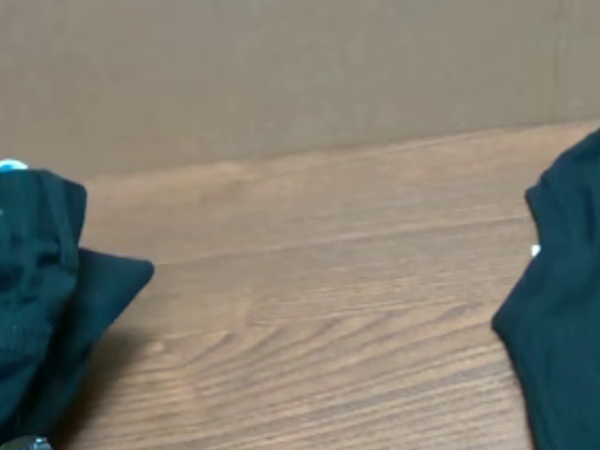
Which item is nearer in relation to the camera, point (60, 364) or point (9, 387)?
point (9, 387)

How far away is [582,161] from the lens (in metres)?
0.506

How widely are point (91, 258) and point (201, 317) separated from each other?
0.082m

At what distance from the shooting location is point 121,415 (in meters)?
0.359

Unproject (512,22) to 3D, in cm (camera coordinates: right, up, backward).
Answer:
(18.1, 17.3, -56.8)

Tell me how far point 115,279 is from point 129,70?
0.278m

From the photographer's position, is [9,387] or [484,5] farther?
[484,5]

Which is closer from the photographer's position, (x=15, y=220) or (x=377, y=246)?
(x=15, y=220)

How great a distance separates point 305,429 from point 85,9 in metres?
0.395

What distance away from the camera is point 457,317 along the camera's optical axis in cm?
38.3

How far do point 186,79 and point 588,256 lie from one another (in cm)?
35.6

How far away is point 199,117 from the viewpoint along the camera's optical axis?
1.995ft

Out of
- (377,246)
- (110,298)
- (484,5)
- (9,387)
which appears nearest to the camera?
(9,387)

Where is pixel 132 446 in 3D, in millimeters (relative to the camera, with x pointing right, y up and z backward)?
(-79, -106, -338)

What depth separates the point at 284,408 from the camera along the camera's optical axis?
343mm

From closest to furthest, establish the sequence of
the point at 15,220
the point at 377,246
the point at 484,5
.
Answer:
the point at 15,220, the point at 377,246, the point at 484,5

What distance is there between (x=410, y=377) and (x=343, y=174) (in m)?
0.251

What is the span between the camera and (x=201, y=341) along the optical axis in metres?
0.401

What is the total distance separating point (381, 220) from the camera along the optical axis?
1.610 feet

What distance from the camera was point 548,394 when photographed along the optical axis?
320 millimetres

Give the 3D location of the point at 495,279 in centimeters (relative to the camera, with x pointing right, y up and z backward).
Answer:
(12.0, -3.4, -40.8)

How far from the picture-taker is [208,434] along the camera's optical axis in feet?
1.103

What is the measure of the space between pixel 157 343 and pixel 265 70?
0.899 ft
